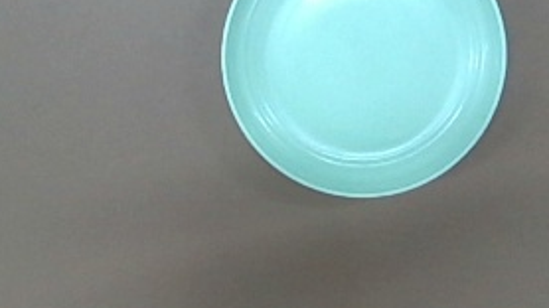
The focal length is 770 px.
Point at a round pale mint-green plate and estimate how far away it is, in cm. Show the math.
Position in the image: (366, 48)
Edges: (222, 56), (506, 56)
Size in pixels = 506 - 222 = 284 px
Real size: about 19.8 cm
Distance = focal length * real size / size in pixels = 770 * 19.8 / 284 = 53.7 cm
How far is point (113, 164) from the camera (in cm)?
57.2
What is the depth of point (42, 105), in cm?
56.4
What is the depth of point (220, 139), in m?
0.57
